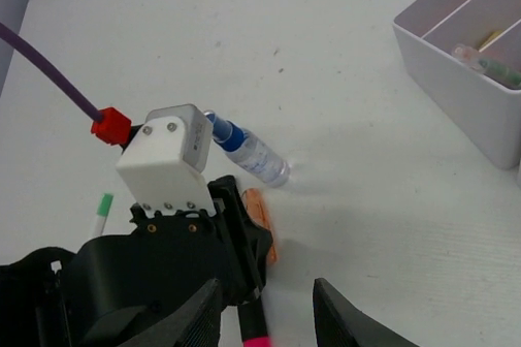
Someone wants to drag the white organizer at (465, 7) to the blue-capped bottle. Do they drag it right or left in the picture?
left
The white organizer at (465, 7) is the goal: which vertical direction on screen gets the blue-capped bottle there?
up
